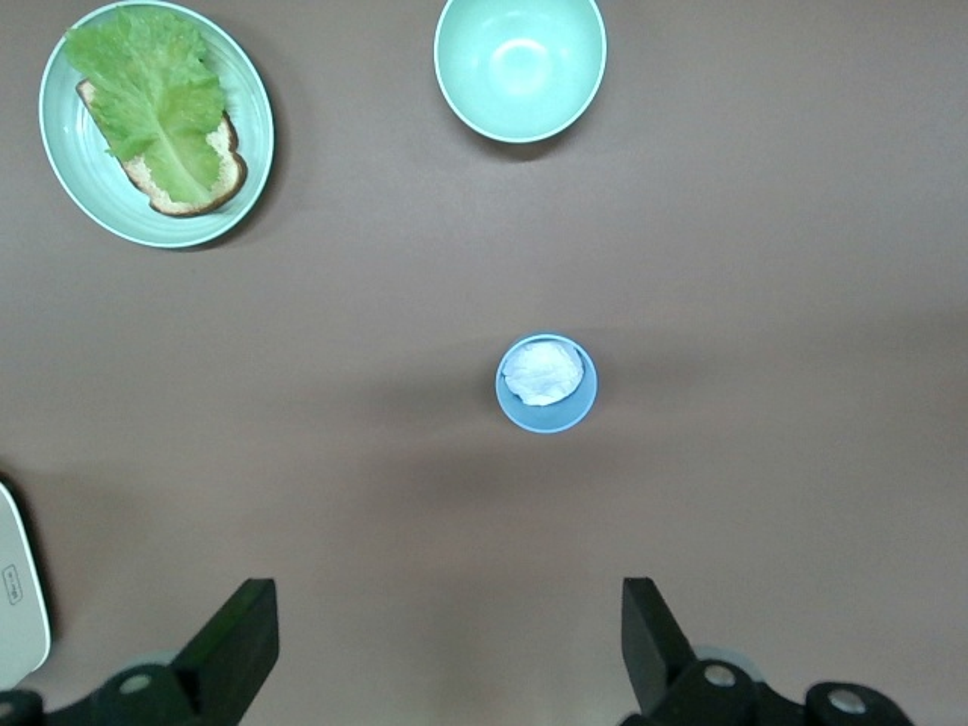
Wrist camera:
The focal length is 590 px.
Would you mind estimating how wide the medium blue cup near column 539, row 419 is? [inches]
3.6 in
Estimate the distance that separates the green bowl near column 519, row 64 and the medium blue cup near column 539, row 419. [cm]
31.2 cm
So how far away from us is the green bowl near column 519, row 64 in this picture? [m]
0.499 m
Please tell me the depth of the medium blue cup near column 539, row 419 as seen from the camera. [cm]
54.7 cm
